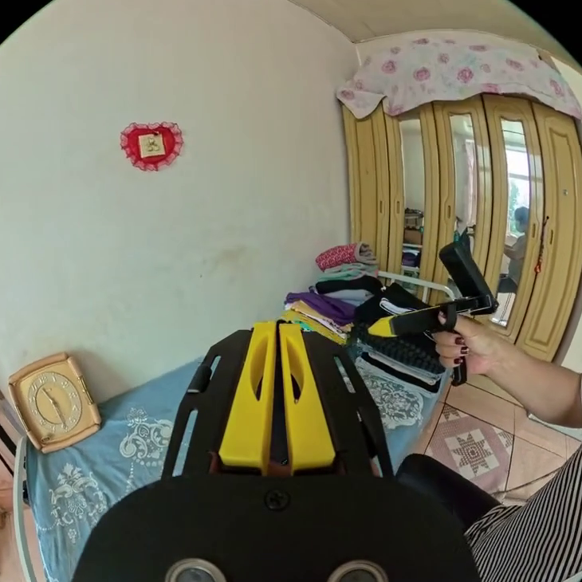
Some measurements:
- Report the depth value at pixel 316,434. Use feet. Answer in JSON.
- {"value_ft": 0.2}
- is pixel 247,282 further away than 2.2 feet from cam
Answer in JSON.
- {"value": true}
- Measure how much further back pixel 327,148 is relative to pixel 256,255. Use feet. Answer in JSON.
- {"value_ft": 0.9}
